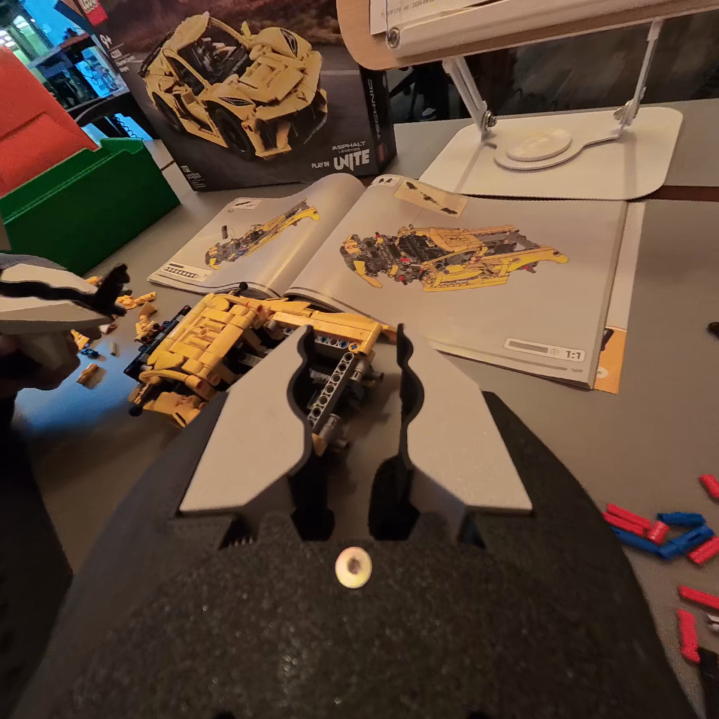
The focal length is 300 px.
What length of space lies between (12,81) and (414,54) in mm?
1057

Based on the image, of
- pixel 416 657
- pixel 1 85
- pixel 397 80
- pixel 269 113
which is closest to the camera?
pixel 416 657

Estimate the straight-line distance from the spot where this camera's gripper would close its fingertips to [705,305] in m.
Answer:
0.222

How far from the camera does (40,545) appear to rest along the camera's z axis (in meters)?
0.212

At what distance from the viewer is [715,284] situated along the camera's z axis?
195mm

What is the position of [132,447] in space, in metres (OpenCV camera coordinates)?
(-0.192, 0.074, 0.255)

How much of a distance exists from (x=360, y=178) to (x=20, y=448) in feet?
1.604

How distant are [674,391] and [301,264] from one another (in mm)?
294

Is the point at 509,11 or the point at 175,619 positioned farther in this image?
the point at 509,11

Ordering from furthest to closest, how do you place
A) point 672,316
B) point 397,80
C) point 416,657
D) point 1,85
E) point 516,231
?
point 397,80 → point 1,85 → point 516,231 → point 672,316 → point 416,657

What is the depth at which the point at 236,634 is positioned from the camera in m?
0.043

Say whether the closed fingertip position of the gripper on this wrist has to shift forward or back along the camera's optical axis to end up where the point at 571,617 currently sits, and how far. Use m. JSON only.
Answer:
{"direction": "back", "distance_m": 0.108}

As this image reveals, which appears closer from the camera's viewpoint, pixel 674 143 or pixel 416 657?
pixel 416 657

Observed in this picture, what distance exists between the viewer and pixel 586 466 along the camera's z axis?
0.159 meters

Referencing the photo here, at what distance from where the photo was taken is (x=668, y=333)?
186 millimetres

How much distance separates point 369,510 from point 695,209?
1.083 ft

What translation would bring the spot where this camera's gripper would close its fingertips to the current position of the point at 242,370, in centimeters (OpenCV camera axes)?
(-8.4, 2.3, 6.6)

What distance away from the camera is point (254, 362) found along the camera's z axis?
20.6 centimetres

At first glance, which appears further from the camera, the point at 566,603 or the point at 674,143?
the point at 674,143

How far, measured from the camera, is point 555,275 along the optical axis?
23.3 centimetres

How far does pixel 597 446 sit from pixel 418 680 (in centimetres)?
17.4

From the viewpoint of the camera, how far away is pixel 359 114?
0.355 metres

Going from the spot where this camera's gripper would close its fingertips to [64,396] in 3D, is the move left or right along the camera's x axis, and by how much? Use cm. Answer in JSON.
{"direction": "left", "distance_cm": 31.3}

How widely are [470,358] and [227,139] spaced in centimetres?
48.8

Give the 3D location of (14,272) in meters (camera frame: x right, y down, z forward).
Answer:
(-0.263, -0.066, 0.230)

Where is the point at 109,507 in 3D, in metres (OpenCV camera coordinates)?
(-0.188, 0.111, 0.227)

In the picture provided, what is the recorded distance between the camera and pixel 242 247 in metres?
0.391
